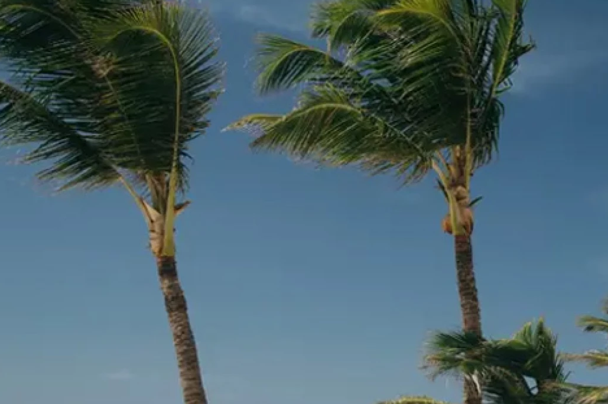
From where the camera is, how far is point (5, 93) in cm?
1138

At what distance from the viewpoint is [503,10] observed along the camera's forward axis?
37.1 feet

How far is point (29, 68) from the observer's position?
11399 millimetres

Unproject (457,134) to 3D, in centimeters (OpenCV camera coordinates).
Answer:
(174, -76, 1143)

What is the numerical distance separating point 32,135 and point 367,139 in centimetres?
378

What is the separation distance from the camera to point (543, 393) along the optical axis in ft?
36.6

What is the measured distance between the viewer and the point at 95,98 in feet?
37.1

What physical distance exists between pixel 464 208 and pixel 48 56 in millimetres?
4958

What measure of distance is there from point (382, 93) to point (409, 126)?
0.51 m

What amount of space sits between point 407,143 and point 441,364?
2562 millimetres

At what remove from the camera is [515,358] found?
11245 millimetres

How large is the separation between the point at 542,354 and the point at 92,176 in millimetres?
5534

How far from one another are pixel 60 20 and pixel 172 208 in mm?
2365

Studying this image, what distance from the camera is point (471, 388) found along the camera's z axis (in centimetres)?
1127

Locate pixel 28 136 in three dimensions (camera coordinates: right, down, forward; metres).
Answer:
(-3.08, -0.73, 11.50)

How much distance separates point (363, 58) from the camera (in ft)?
38.1

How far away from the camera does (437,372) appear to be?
10989mm

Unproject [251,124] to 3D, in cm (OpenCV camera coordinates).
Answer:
(-62, -91, 1204)
